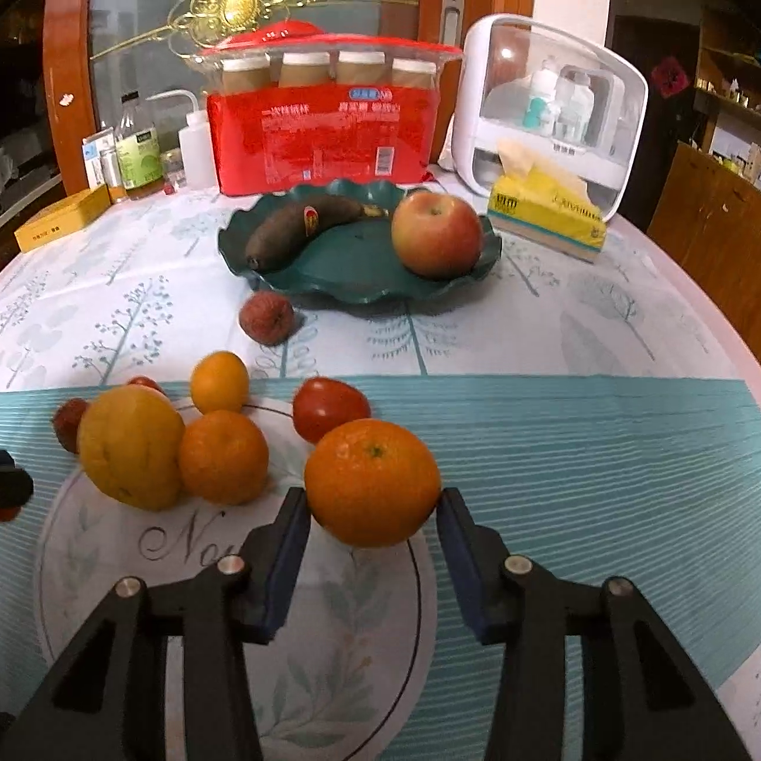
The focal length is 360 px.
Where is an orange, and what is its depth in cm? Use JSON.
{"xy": [370, 474], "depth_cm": 10.3}
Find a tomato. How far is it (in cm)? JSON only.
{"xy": [324, 403], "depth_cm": 15.7}
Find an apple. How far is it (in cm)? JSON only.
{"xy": [435, 228], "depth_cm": 22.3}
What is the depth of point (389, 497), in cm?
10.2
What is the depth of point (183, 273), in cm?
26.9
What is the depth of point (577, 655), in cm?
10.9
